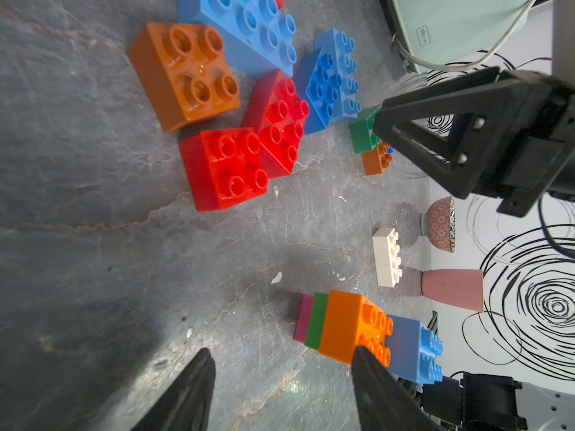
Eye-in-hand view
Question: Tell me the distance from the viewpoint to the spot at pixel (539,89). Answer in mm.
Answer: ~132 millimeters

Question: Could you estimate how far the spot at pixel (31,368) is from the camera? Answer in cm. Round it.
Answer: ~7 centimeters

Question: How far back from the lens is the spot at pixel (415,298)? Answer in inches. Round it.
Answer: ~19 inches

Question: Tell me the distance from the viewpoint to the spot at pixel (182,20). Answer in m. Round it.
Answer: ~0.11 meters

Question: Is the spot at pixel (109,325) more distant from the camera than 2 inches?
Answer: yep

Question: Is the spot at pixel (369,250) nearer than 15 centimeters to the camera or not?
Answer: nope

